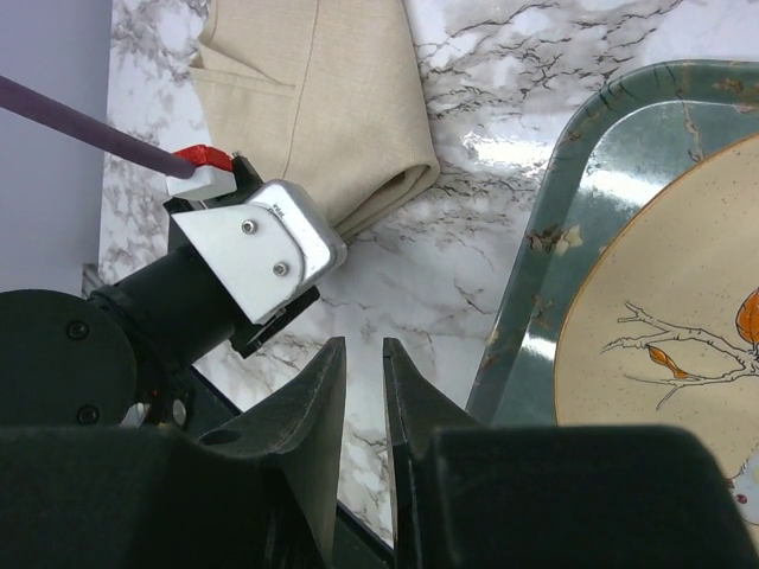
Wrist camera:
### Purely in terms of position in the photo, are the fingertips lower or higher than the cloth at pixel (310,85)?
lower

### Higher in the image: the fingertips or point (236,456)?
the fingertips

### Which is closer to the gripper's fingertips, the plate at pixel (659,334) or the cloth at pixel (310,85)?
the plate

